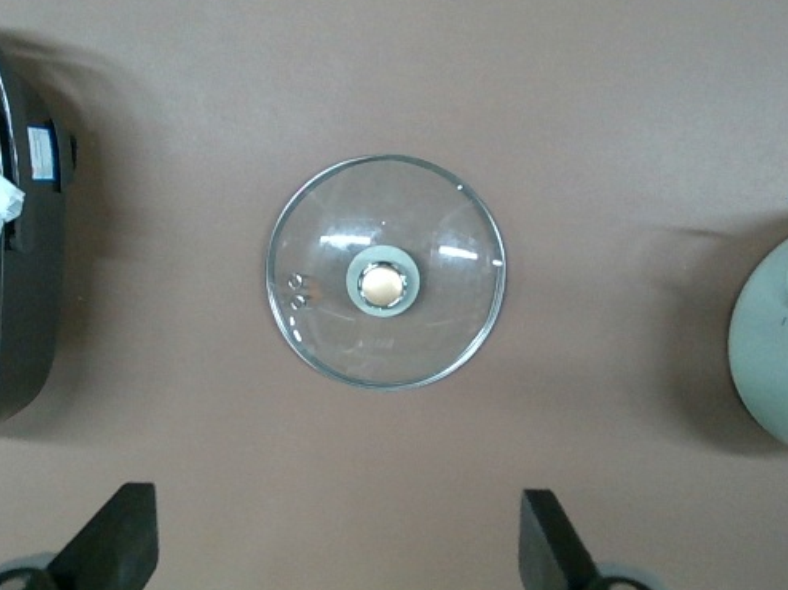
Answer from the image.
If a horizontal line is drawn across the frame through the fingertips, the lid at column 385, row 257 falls above it.
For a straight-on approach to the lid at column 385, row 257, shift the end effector 0.016m right and 0.055m up.
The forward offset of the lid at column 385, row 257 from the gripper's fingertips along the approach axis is 0.431m.
